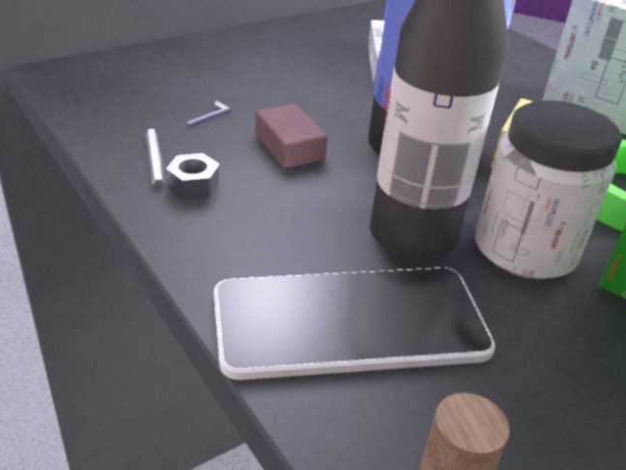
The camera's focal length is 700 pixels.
**Question:** does pixel column 475, row 158 sit further than 20 centimeters away from the lens
**Answer:** Yes

**Question:** How far does the phone near column 347, row 323 lie from the point of view of this shot? Round it.
**Answer:** Approximately 39 centimeters

**Question:** Find the depth of the nut near column 193, row 182. Round it.
**Answer:** Approximately 48 centimeters

**Question:** Check whether the distance from the camera to the jar near column 547, row 188 is below 20 centimeters.
**Answer:** No

**Question:** Looking at this photo, what's the depth of pixel column 7, row 249? Round it.
**Answer:** Approximately 185 centimeters

